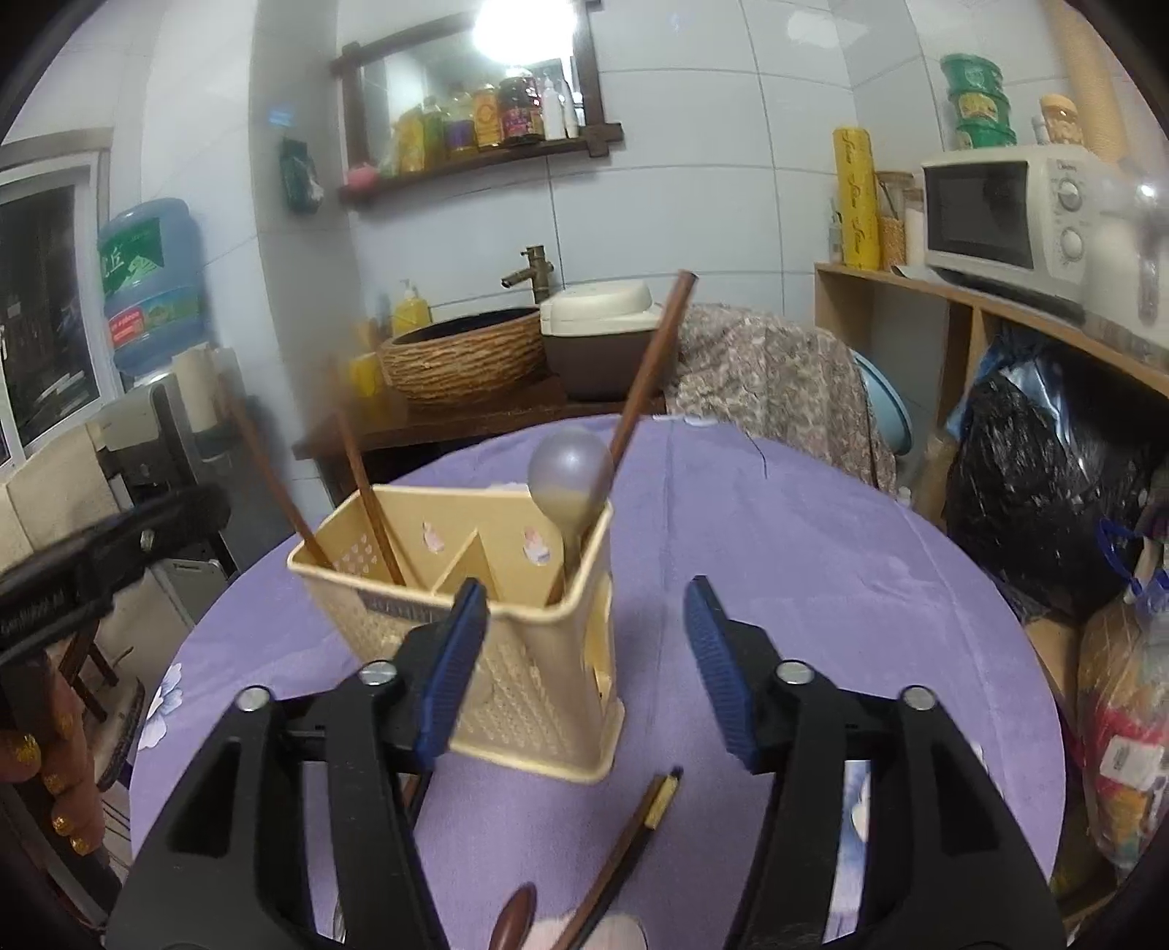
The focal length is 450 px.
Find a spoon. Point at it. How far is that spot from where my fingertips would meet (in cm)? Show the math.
Where the fingertips would meet: pixel (589, 595), depth ~ 12.9 cm
Spoon: pixel (570, 470), depth ~ 17.1 cm
Ahead = object depth - fingertip depth = 17.1 - 12.9 = 4.2 cm
Right of the fingertips ~ -0.7 cm
Down from the fingertips ~ -3.7 cm
Total distance = sqrt(ahead**2 + right**2 + down**2) = sqrt(4.2**2 + (-0.7)**2 + (-3.7)**2) = 5.6 cm
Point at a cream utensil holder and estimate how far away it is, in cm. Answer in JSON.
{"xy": [541, 707], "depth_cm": 17.1}
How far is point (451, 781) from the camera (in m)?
0.215
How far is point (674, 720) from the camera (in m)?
0.241
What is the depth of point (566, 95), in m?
0.822
